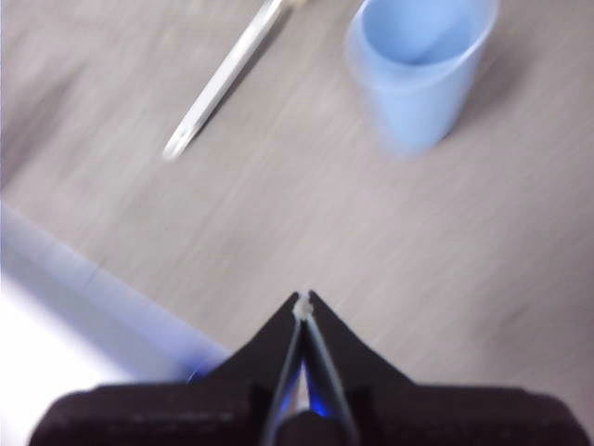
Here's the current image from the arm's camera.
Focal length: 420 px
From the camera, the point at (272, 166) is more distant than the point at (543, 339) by 105 mm.
